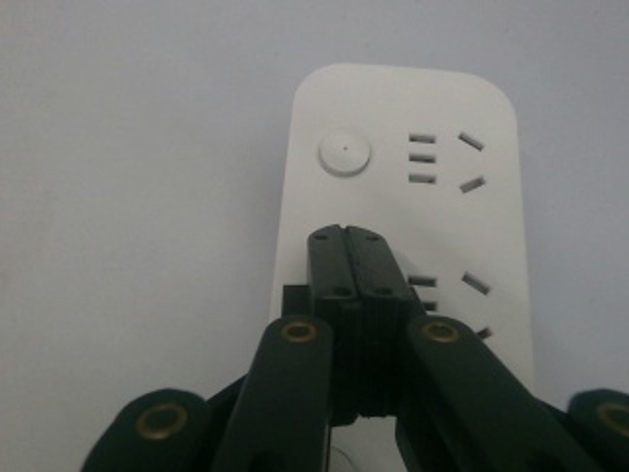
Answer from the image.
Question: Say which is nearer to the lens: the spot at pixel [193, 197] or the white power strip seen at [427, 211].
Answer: The white power strip seen at [427, 211]

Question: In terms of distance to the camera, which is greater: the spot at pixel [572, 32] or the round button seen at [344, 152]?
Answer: The spot at pixel [572, 32]

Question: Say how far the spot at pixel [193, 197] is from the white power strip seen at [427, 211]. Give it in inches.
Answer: Roughly 3.1 inches

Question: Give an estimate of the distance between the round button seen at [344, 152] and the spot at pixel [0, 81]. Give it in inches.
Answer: Roughly 5.4 inches

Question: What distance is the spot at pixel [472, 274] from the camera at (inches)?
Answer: Roughly 4.4 inches

